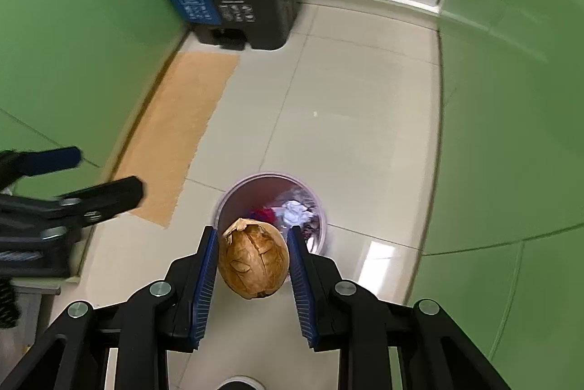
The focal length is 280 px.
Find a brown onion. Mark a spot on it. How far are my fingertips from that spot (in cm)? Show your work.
Where the fingertips would meet: pixel (255, 245), depth ≈ 12.9 cm
Brown onion: pixel (252, 258), depth ≈ 11.5 cm
Ahead = object depth − fingertip depth = 11.5 − 12.9 = -1.4 cm
Right of the fingertips ≈ -0.1 cm
Down from the fingertips ≈ 0.2 cm
Straight-line distance = √(ahead² + right² + down²) = √((-1.4)² + (-0.1)² + 0.2²) = 1.4 cm
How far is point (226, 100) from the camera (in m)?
0.849
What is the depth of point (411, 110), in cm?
69.7
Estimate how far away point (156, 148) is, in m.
0.853
